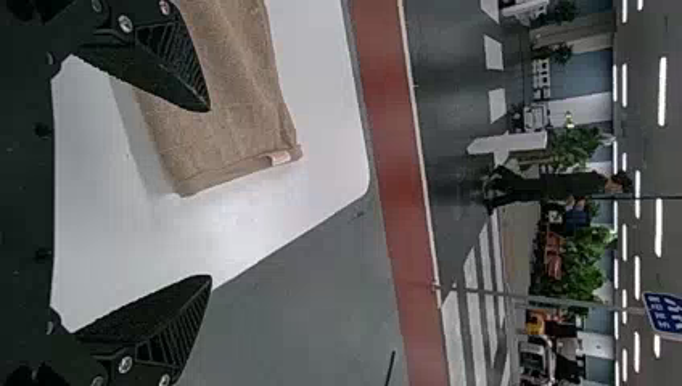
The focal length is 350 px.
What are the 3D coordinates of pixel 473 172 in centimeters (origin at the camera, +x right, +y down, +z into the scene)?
(175.2, -25.6, 479.1)

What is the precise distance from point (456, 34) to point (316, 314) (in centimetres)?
390.5

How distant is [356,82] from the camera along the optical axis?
2.188 m

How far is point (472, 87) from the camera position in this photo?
4919 mm

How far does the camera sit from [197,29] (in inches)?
12.72

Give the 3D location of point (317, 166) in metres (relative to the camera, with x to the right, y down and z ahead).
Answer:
(-0.039, -0.034, 0.478)

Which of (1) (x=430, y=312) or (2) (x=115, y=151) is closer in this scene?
(2) (x=115, y=151)

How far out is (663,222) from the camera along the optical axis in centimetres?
674.6

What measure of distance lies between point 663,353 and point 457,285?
645.3 cm

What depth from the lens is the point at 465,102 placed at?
4.594 m

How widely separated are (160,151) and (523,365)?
28.058 feet

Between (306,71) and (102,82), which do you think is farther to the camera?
(306,71)

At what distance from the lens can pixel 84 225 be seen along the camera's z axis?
245mm

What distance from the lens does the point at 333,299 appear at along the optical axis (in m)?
1.924

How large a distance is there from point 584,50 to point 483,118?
929.4 centimetres

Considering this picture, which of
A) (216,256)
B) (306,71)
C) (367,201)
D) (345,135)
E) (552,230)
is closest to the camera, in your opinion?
(216,256)

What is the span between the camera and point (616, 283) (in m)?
11.278

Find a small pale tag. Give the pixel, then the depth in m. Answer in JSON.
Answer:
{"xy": [279, 158], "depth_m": 0.384}
